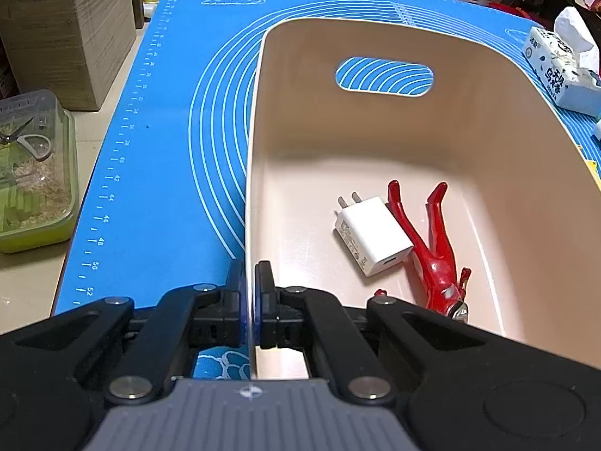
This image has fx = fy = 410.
Which object has the greater depth, the tissue pack at (576, 87) or the beige bin at (554, 282)?
1: the tissue pack 2: the beige bin
=> 1
Can the hand, opened 2 centimetres, get around the white charger at (367, 228)?
1: No 2: Yes
=> 1
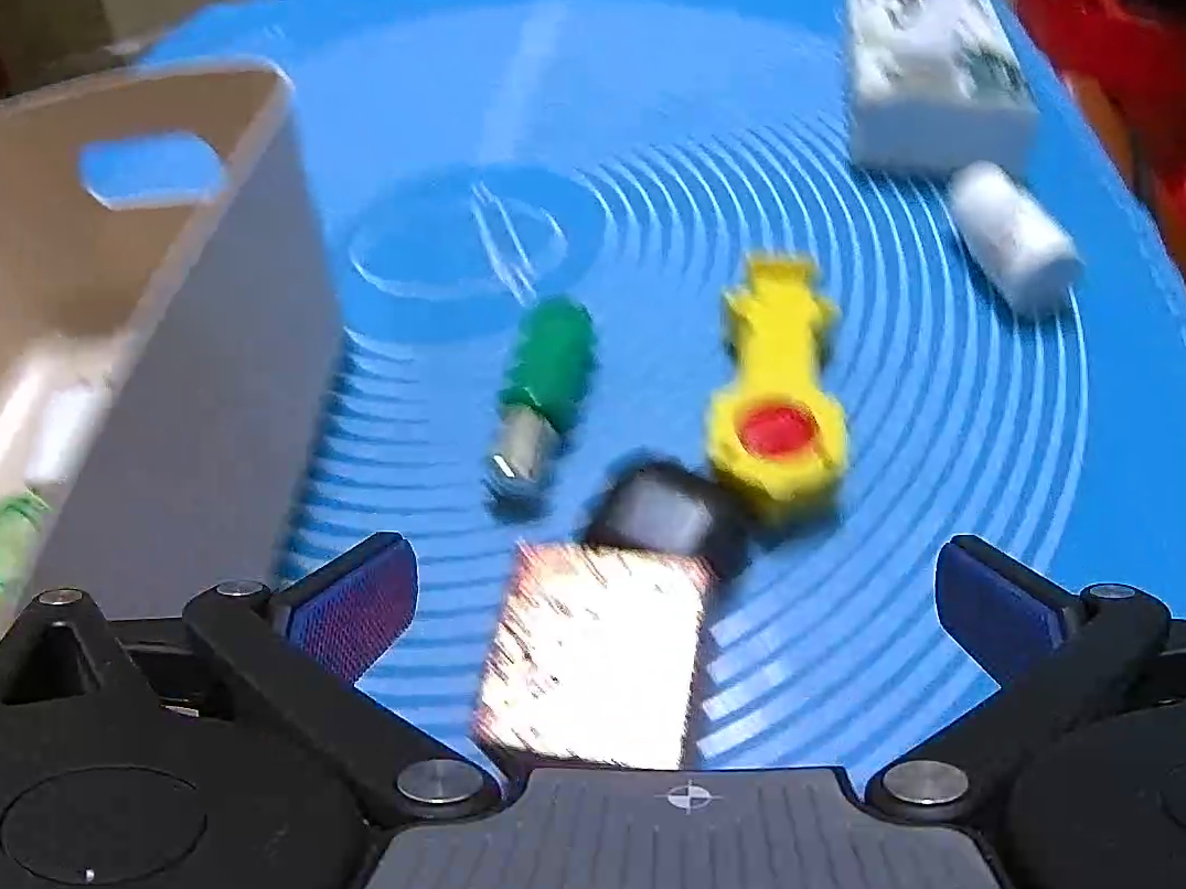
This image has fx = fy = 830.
Which object has the greater depth, the tissue box at (942, 118) or the green-handled screwdriver at (556, 342)?
1: the tissue box 2: the green-handled screwdriver
=> 1
Can the hand, opened 1 centimetre, get around the green-handled screwdriver at (556, 342)?
1: No 2: Yes
=> 1
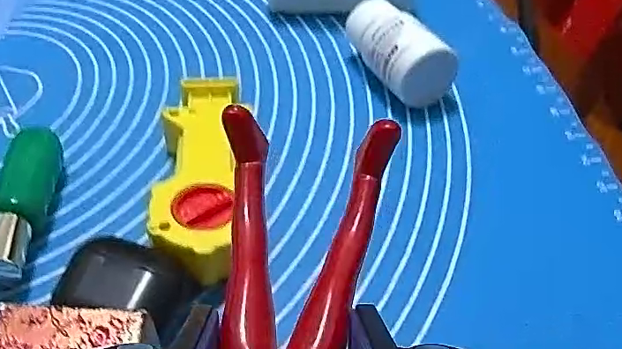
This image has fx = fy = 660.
Which object has the greater depth, the white pill bottle at (414, 64) or the green-handled screwdriver at (32, 167)?
1: the green-handled screwdriver 2: the white pill bottle
=> 2
Can the hand, opened 7 centimetres, get around the white pill bottle at (414, 64)?
1: Yes 2: No
=> 1
